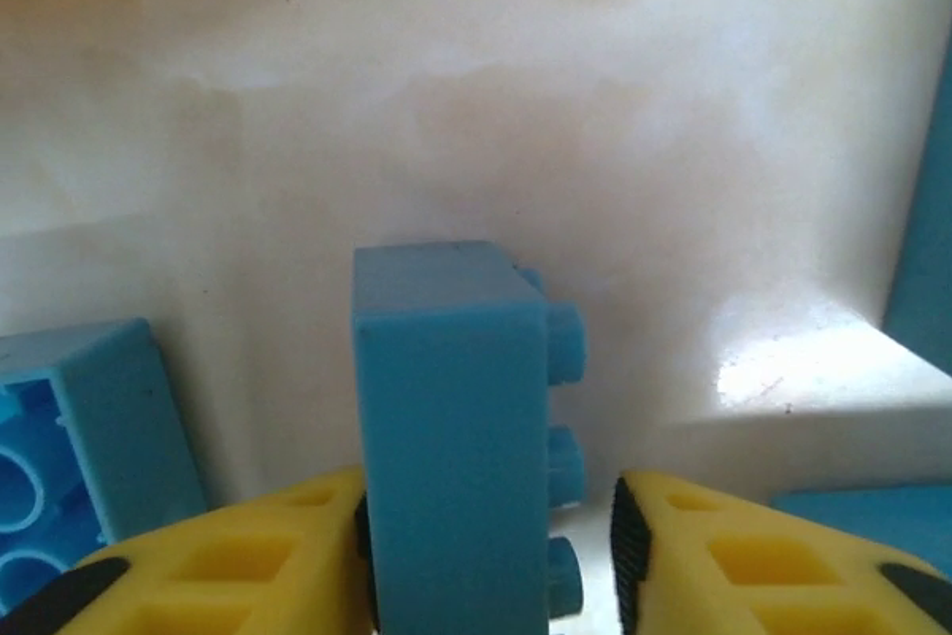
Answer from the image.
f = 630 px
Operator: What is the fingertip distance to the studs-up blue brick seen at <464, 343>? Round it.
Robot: Roughly 0.04 m.
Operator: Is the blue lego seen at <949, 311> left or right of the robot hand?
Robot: Right, that's it.
